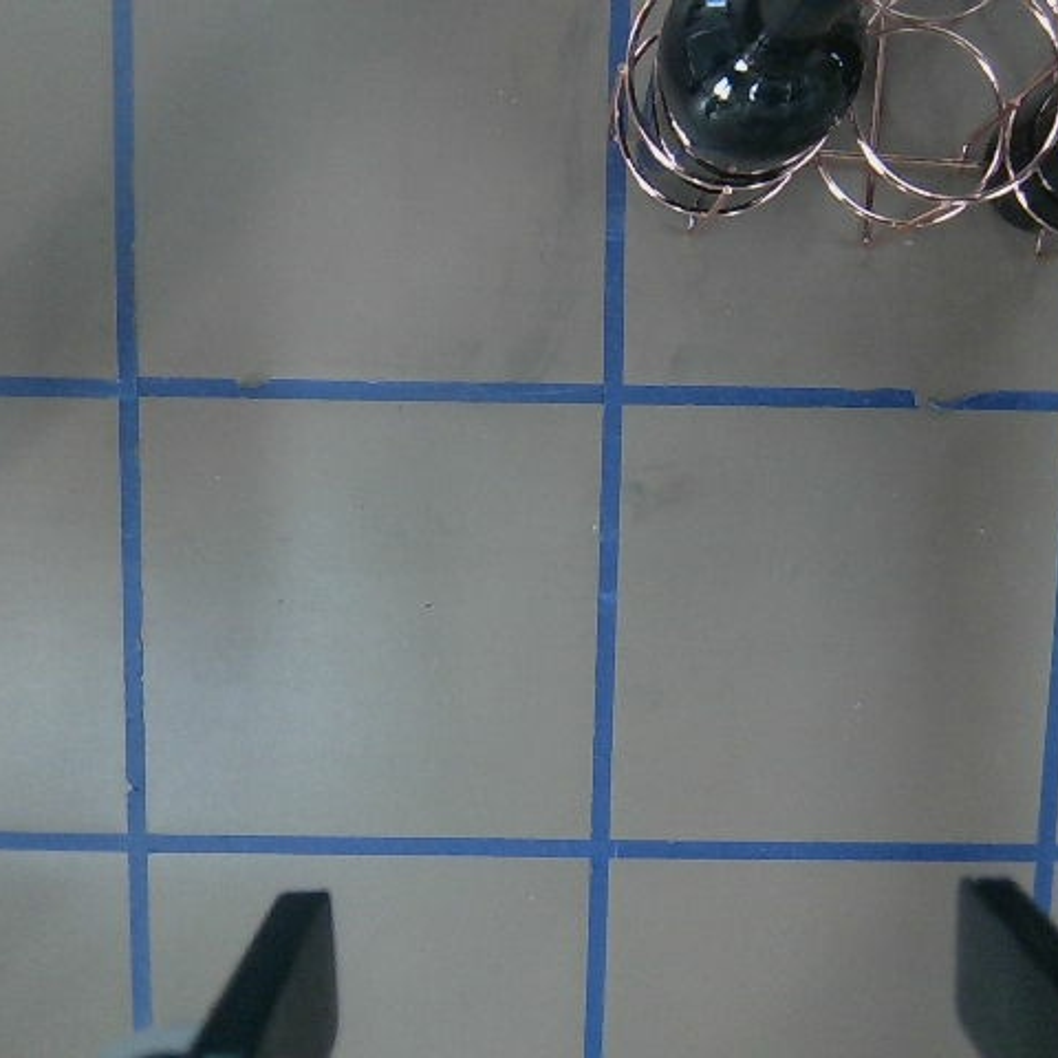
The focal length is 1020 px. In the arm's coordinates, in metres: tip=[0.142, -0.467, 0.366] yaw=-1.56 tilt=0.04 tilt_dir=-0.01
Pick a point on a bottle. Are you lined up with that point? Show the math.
Bottle: pixel (757, 76)
Going straight down, the gripper lands at: (588, 603)
Error right in the image ≈ 0.052 m
Error up in the image ≈ 0.194 m
Image right, in the arm's axes = (cos(yaw), sin(yaw)) = (cos(-1.56), sin(-1.56)) = (0.011, -1.000)
Image up, in the arm's axes = (-sin(yaw), cos(yaw)) = (1.000, 0.011)
Move = error right · image right + error up · image up = 0.052 · (0.011, -1.000) + 0.194 · (1.000, 0.011) = (0.195, -0.050) m
Target = tip + move = (0.142, -0.467) + (0.195, -0.050) = (0.337, -0.517) m
Length of the move = √(0.195² + (-0.050)²) = 0.201 m
Lined up (within 0.02 m)? 0.201 ≥ 0.02, so no
